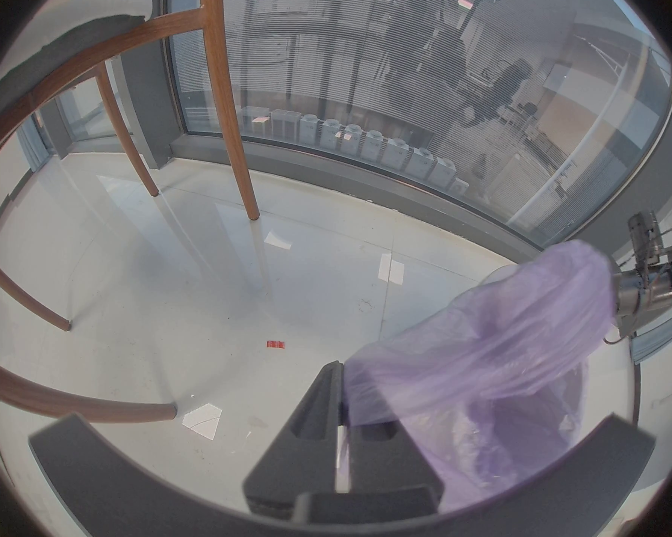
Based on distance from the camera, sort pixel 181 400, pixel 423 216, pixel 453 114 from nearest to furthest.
pixel 181 400 < pixel 453 114 < pixel 423 216

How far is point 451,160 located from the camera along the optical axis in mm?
414

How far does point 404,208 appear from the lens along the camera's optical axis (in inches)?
18.94

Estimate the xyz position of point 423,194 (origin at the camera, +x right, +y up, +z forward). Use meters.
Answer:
(0.234, 0.198, 0.474)

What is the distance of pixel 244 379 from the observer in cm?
27.0

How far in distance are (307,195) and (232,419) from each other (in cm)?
49.2

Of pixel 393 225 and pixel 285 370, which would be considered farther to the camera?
pixel 393 225

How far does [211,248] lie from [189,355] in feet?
0.70

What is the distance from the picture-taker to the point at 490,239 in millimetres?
473

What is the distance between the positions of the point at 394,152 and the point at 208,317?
0.56 meters

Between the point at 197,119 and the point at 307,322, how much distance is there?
69.1 centimetres

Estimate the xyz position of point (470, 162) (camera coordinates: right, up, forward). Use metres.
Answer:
(0.345, 0.272, 0.398)

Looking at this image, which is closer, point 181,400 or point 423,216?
point 181,400

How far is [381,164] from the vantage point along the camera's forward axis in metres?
0.48

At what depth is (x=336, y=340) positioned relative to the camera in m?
0.32

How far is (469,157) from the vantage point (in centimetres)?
39.1

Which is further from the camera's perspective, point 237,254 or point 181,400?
point 237,254

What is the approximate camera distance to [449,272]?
436 mm

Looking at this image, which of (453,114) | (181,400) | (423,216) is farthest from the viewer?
(423,216)

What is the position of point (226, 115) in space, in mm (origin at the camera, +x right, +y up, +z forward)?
(-154, 213, 205)

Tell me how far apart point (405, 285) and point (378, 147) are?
1.162 feet

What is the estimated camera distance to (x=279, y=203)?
448mm

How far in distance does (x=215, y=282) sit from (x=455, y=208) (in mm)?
611
